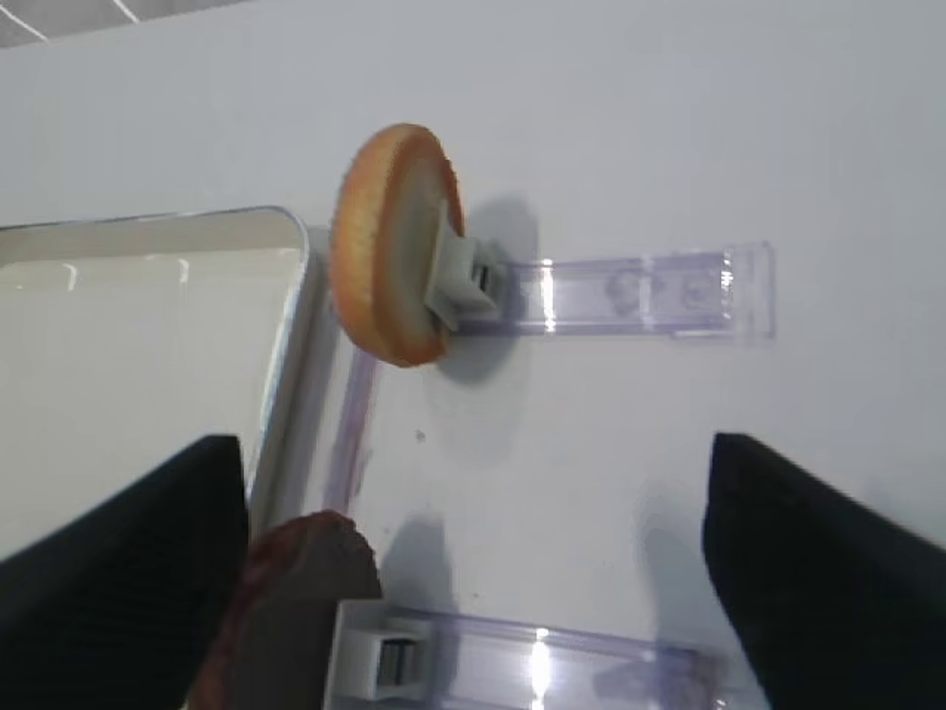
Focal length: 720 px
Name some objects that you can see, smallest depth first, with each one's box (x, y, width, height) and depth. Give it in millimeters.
1. dark brown toy food: [188, 512, 193, 198], 214 mm
2. toy bread slice: [330, 124, 133, 243], 236 mm
3. clear plastic strip: [390, 609, 330, 101], 266 mm
4. white plastic clip: [424, 203, 82, 128], 277 mm
5. clear plastic strip: [460, 244, 315, 95], 282 mm
6. white tray: [0, 209, 322, 350], 381 mm

